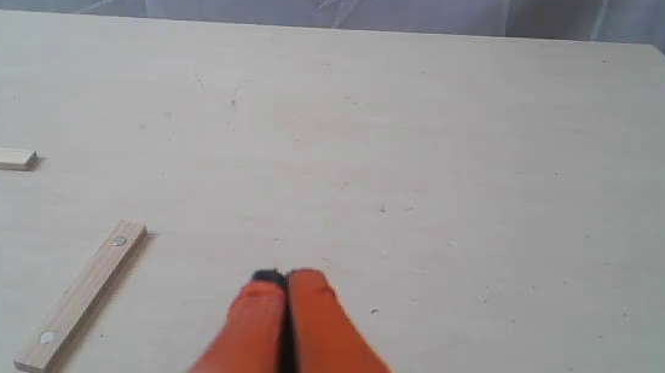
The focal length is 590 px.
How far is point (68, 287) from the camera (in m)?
0.350
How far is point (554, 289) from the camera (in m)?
0.361
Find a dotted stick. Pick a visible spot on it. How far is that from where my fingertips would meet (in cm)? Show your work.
Where the fingertips would meet: pixel (288, 311), depth ≈ 12.0 cm
Dotted stick: pixel (82, 297), depth ≈ 34.2 cm
Ahead = object depth - fingertip depth = 34.2 - 12.0 = 22.2 cm
Right of the fingertips ≈ -11.8 cm
Down from the fingertips ≈ 5.0 cm
Total distance = √(ahead² + right² + down²) = √(22.2² + (-11.8)² + 5.0²) = 25.6 cm
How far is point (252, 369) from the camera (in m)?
0.079
